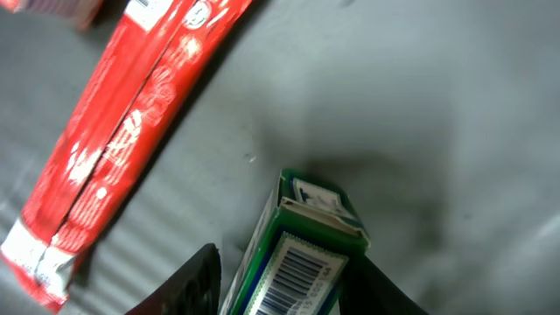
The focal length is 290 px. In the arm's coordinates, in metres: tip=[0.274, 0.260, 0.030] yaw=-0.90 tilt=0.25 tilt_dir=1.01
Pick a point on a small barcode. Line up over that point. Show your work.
Small barcode: pixel (300, 269)
Spot straight below the gripper: (277, 258)
Gap right in the picture ≈ 0.007 m
Gap up in the picture ≈ 0.011 m, after correcting for the viewing angle (in raw pixels, the point is below the landing spot)
Picture right, in the arm's axes = (cos(yaw), sin(yaw)) = (cos(-0.90), sin(-0.90)) = (0.622, -0.783)
Picture up, in the arm's axes = (-sin(yaw), cos(yaw)) = (0.783, 0.622)
Move = gap right × picture right + gap up × picture up = 0.007 × (0.622, -0.783) + 0.011 × (0.783, 0.622) = (0.013, 0.001) m
Goal = tip + move = (0.274, 0.260) + (0.013, 0.001) = (0.287, 0.261) m
Distance to move = √(0.013² + 0.001²) = 0.013 m
Lined up to begin with (within 0.02 m)? 0.013 < 0.02, so yes
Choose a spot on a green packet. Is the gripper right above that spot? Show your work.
Green packet: pixel (310, 235)
Spot straight below the gripper: (277, 258)
Gap right in the picture ≈ 0.010 m
Gap up in the picture ≈ 0.020 m
Picture right, in the arm's axes = (cos(yaw), sin(yaw)) = (cos(-0.90), sin(-0.90)) = (0.622, -0.783)
Picture up, in the arm's axes = (-sin(yaw), cos(yaw)) = (0.783, 0.622)
Move = gap right × picture right + gap up × picture up = 0.010 × (0.622, -0.783) + 0.020 × (0.783, 0.622) = (0.022, 0.005) m
Goal = tip + move = (0.274, 0.260) + (0.022, 0.005) = (0.296, 0.265) m
Distance to move = √(0.022² + 0.005²) = 0.023 m
Lined up (within 0.02 m)? 0.023 ≥ 0.02, so no
